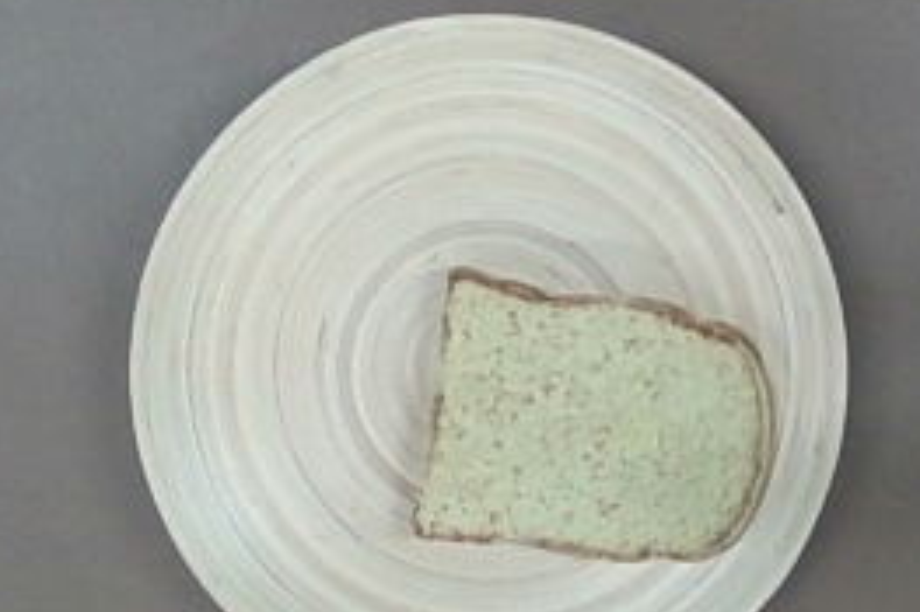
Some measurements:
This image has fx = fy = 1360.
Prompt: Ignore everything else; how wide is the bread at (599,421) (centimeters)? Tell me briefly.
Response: The real-world width of the bread at (599,421) is close to 14.4 centimeters.

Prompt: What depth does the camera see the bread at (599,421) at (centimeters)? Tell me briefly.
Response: From where the picture was taken, the bread at (599,421) is about 58.1 centimeters away.

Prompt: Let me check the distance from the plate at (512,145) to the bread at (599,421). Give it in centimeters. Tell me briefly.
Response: The plate at (512,145) and the bread at (599,421) sit about 12.4 centimeters from each other.

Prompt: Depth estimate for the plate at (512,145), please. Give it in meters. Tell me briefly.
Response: The plate at (512,145) is at a depth of 0.582 meters.

